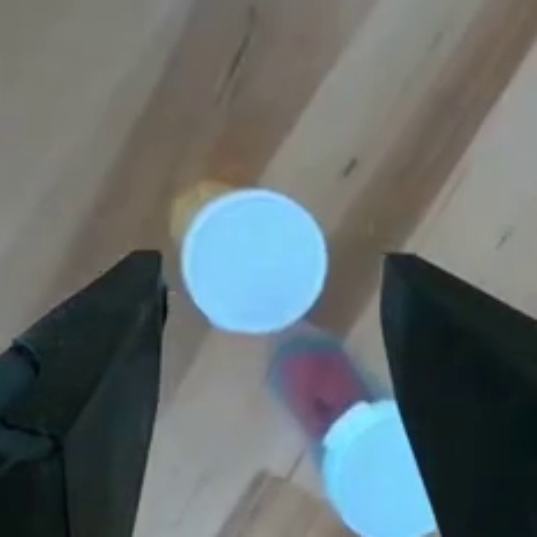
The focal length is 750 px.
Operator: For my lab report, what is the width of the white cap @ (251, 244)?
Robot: 26 millimetres.
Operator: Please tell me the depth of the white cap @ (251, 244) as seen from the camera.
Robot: 133 millimetres.
